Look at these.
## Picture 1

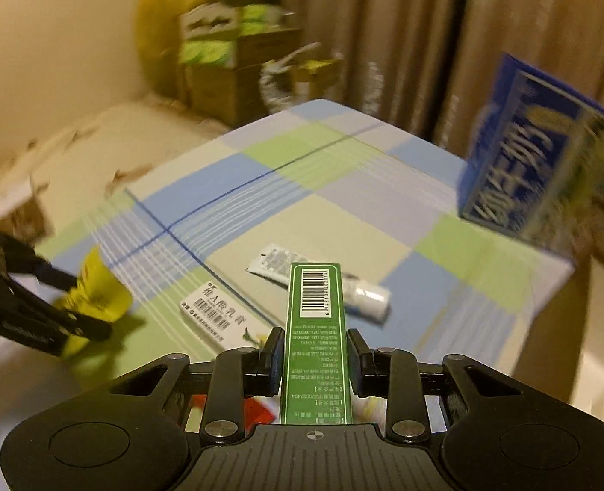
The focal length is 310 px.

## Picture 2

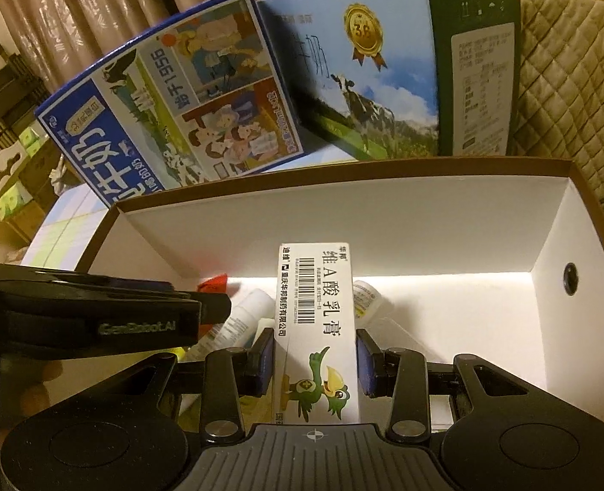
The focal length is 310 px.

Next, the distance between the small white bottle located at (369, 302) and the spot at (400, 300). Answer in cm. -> 3.5
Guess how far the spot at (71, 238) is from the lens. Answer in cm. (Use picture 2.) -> 48.1
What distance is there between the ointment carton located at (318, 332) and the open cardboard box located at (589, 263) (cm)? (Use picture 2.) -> 15.3
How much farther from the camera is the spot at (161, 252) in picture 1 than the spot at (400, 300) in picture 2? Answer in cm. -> 7.5
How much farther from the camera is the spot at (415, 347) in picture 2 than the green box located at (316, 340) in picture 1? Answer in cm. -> 9.3
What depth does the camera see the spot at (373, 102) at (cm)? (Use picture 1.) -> 155.4
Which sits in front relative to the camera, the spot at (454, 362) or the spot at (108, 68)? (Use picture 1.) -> spot at (454, 362)
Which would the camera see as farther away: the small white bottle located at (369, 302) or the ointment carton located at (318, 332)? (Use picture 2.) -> small white bottle
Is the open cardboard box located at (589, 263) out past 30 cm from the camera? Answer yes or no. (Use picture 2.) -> no
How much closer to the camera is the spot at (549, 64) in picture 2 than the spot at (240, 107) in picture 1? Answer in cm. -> 87.0
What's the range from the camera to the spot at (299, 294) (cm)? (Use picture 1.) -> 14.0
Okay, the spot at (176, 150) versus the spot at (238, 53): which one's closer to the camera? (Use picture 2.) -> spot at (238, 53)
